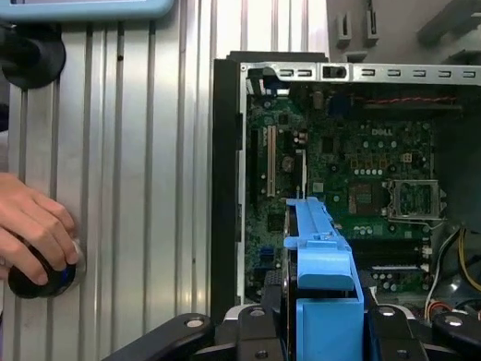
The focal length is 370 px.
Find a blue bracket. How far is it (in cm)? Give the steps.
Position in the image: (329, 323)
Opposite edges: (297, 284), (357, 277)
Size in the image = sqrt((357 - 297)^2 + (284 - 277)^2) = 60 px
Actual size: about 2.0 cm
Distance = focal length * actual size / size in the image = 370 * 2.0 / 60 = 12.3 cm
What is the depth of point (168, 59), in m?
0.476
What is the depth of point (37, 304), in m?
0.457
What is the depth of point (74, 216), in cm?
46.3
